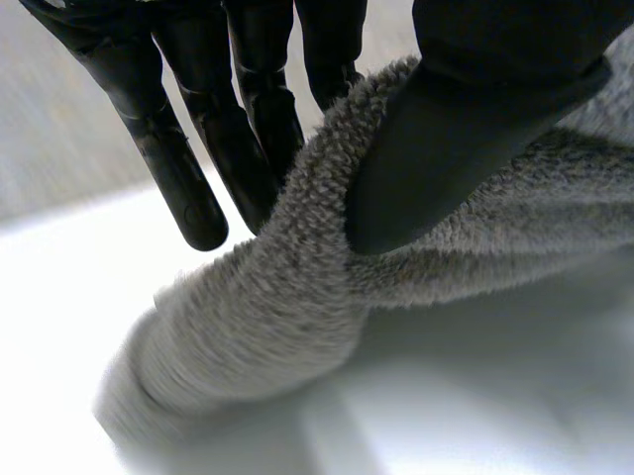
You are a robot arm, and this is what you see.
I'd like the distance from the camera to pixel [42, 178]. Measure in mm.
637

how far away is pixel [110, 112] from the camera in this shot
Measure in mm.
637

How far does the camera sit from pixel [19, 176], in mm?
625

